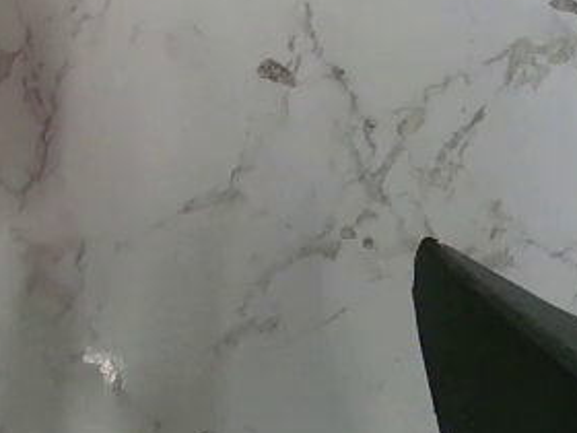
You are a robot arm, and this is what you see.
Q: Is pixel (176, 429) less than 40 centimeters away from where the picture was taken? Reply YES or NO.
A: YES
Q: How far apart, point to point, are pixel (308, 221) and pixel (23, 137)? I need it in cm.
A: 8
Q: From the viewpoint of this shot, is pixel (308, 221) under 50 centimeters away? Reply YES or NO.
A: YES
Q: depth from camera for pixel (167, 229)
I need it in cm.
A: 20
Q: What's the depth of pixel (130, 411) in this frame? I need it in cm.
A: 19
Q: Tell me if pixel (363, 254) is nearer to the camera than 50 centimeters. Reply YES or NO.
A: YES
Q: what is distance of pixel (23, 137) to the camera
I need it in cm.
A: 20
